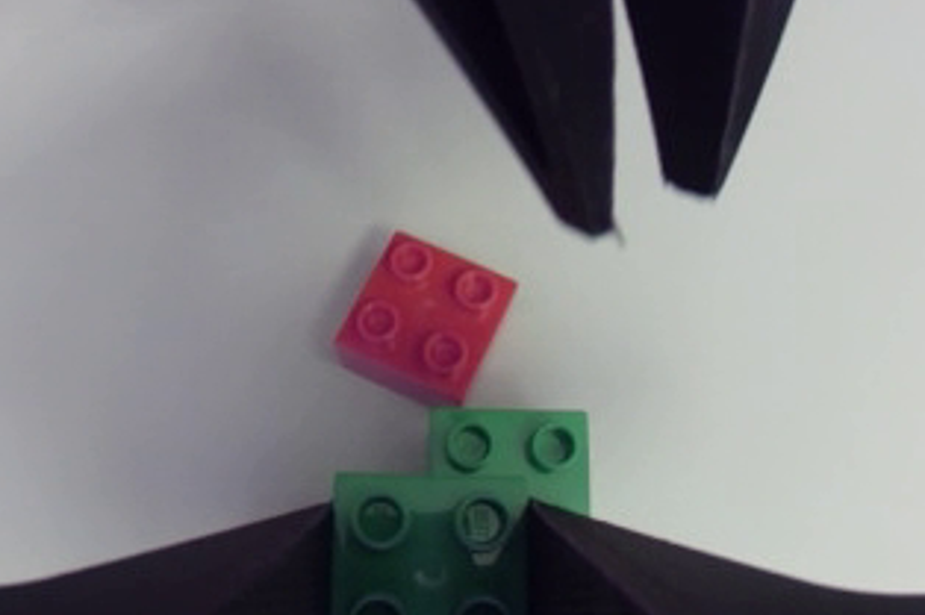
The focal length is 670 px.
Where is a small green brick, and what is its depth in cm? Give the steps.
Pixel: (528, 445)
Endpoints: (427, 456), (586, 463)
Span in the image = √((586 − 427)² + (463 − 456)²) = 159 px
Physical span ≈ 3.2 cm
Distance from the camera = focal length × physical span ÷ span in the image = 670 × 3.2 ÷ 159 = 13.5 cm
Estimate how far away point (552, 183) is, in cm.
7.9
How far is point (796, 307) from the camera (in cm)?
17.1
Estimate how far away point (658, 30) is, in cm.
8.8
